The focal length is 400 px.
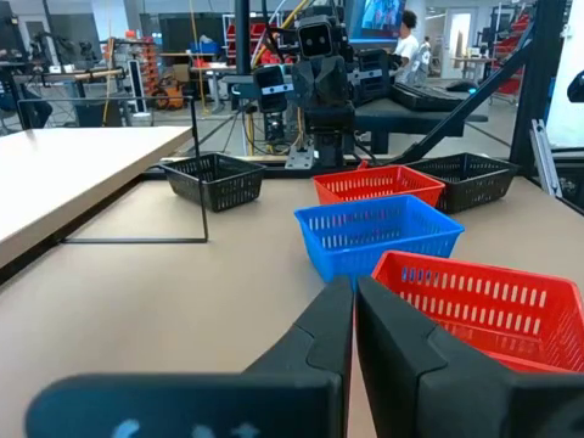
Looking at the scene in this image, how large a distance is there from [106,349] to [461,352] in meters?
0.300

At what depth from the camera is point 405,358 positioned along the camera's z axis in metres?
0.062

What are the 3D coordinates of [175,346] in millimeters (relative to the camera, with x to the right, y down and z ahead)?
(-87, 95, 299)

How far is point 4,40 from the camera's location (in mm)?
2692

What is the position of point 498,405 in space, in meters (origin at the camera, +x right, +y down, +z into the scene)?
(0.019, 0.018, 0.035)

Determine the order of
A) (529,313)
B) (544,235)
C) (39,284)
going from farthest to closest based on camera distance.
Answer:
(544,235) > (39,284) > (529,313)

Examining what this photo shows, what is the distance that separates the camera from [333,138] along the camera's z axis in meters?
0.696

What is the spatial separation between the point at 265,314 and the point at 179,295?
84mm

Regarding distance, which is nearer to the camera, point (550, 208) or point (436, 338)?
point (436, 338)

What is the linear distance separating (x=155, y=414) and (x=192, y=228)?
0.455 metres

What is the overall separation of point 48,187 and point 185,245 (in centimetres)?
25.5

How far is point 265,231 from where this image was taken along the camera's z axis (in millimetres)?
452

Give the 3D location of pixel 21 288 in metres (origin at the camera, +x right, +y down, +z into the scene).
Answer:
(-0.249, 0.065, 0.375)

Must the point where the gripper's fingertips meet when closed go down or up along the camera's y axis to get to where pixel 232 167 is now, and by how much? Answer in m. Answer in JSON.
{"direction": "up", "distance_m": 0.103}

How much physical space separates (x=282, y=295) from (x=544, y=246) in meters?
0.327

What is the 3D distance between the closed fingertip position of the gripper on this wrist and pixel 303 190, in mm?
453

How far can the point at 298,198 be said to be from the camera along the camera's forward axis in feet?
1.741

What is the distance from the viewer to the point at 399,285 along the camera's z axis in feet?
1.084

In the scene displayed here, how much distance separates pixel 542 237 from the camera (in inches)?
18.40

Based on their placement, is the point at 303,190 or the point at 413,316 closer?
the point at 413,316

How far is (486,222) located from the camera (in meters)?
0.515

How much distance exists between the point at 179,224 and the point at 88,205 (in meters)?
0.147

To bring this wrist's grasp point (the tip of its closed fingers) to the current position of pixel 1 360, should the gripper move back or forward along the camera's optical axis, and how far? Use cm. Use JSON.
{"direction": "forward", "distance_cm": 19.0}

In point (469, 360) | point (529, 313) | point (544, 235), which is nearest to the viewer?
point (469, 360)

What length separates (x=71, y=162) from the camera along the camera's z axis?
65.7 cm

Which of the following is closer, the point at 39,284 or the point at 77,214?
the point at 39,284

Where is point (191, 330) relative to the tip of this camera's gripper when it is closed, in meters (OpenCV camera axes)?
(-0.095, 0.067, 0.204)
